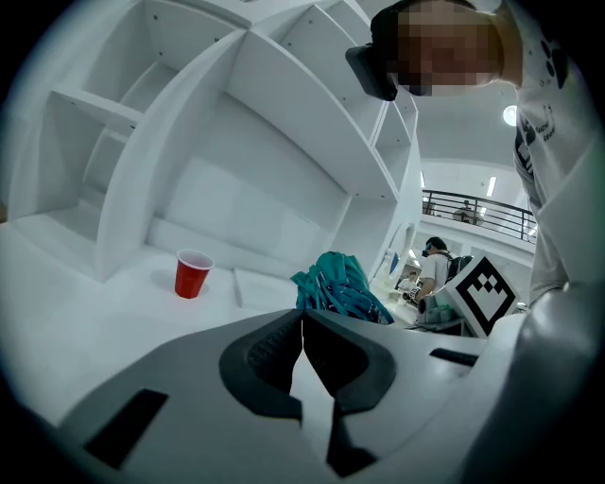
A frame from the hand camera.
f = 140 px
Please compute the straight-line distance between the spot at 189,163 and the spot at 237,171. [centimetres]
15.1 centimetres
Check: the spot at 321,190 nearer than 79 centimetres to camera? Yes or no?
yes
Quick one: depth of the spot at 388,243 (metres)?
1.177 metres
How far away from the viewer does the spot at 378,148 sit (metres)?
0.652 metres
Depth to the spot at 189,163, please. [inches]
12.9 inches
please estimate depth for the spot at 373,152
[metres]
0.366 metres
